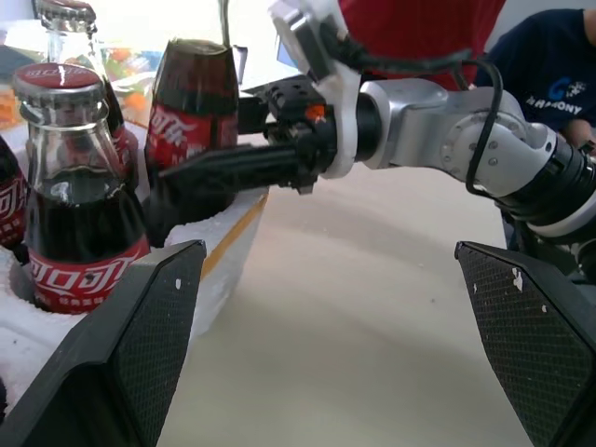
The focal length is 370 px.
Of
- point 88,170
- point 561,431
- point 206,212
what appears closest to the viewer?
point 561,431

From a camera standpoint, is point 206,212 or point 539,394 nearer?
point 539,394

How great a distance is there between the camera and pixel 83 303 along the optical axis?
0.527 feet

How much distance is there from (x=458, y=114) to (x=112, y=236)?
21.2 cm

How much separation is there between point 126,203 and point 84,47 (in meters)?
0.117

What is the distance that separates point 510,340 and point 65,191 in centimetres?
15.5

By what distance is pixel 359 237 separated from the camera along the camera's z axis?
0.403 metres

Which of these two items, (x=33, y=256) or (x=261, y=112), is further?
(x=261, y=112)

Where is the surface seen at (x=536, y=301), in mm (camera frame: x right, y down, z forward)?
(45, 14, 68)

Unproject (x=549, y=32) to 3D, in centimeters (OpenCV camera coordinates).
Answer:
(63.0, -48.5, 91.0)

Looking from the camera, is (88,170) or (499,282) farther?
(88,170)

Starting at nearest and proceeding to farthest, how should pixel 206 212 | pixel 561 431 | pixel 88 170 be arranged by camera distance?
pixel 561 431 → pixel 88 170 → pixel 206 212

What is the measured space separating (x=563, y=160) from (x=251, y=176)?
207mm

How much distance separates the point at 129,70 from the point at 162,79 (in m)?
0.451

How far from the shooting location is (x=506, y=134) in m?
0.234

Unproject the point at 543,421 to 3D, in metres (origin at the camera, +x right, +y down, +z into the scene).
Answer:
(0.045, 0.036, 0.066)

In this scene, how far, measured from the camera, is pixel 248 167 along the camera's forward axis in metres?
0.207

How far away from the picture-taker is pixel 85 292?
0.159m

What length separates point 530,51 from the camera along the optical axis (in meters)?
0.922

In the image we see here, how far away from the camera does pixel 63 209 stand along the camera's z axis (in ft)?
0.472

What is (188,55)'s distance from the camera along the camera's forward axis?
18.3 centimetres

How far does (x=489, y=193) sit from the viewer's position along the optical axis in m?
0.269

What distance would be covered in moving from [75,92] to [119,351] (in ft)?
0.359
